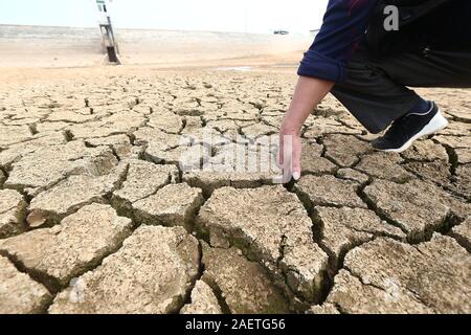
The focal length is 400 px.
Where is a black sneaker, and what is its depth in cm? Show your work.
Location: (410, 130)
Edge pixels: (375, 148), (442, 115)
Size in the image = sqrt((442 - 375)^2 + (148 - 115)^2) = 75 px
Actual size ≈ 27.0 cm
Depth = focal length * actual size / size in the image = 400 * 27.0 / 75 = 144.0 cm
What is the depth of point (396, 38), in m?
1.256
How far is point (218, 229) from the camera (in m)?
1.119
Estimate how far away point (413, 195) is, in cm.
122.6
